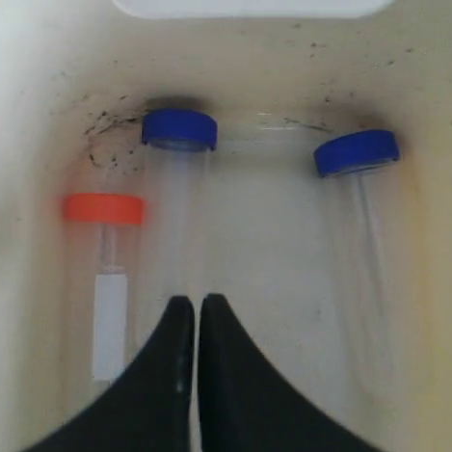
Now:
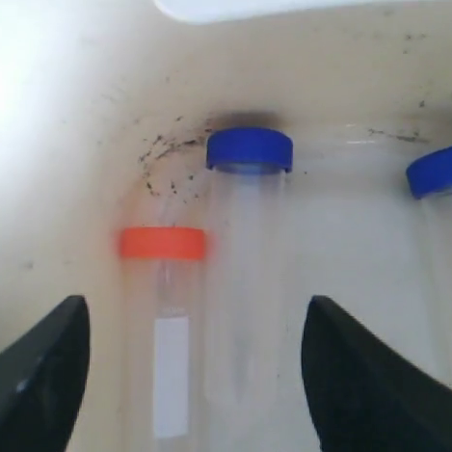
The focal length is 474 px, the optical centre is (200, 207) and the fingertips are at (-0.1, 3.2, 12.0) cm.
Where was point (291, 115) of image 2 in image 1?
[217, 101]
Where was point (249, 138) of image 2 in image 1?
[180, 119]
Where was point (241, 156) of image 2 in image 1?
[174, 134]
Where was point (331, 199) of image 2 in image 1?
[248, 175]
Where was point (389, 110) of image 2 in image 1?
[300, 102]
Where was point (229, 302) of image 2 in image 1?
[162, 262]
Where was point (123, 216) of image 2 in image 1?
[68, 183]
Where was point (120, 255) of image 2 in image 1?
[65, 218]
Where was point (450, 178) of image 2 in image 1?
[346, 161]
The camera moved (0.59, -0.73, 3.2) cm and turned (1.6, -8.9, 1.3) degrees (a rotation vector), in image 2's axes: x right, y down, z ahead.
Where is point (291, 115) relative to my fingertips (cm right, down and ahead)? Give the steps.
Same point in image 1: (217, 101)
Lens distortion: small
Corrected for the turn = (217, 101) rotated by (-1.6, 8.9, -1.3) degrees = (289, 112)
Disparity in y = 112 - 115 = -3 px, too small to triangulate
Depth by eye ≈ 19.2 cm
Right of the camera = (x - centre x) * depth / focal length = (291 - 200) * 19.2 / 474 = 3.7 cm
Down from the camera = (y - centre y) * depth / focal length = (115 - 207) * 19.2 / 474 = -3.7 cm
From the fingertips = (right, down, depth) - fingertips = (3.7, -3.7, 19.2) - (-0.1, 3.2, 12.0) = (3.8, -6.9, 7.2) cm
If I closed now, would that point be between the fingertips? no
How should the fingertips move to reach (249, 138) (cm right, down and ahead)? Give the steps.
Same point in image 1: (180, 119)
Lens distortion: small
Corrected for the turn = (180, 119) rotated by (-1.6, 8.9, -1.3) degrees = (252, 132)
Disparity in y = 132 - 138 = -6 px, too small to triangulate
Depth by eye ≈ 18.6 cm
Right of the camera = (x - centre x) * depth / focal length = (249 - 200) * 18.6 / 474 = 1.9 cm
Down from the camera = (y - centre y) * depth / focal length = (138 - 207) * 18.6 / 474 = -2.7 cm
From the fingertips = (right, down, depth) - fingertips = (1.9, -2.7, 18.6) - (-0.1, 3.2, 12.0) = (2.0, -5.9, 6.6) cm
If I closed now, would that point be between the fingertips? no
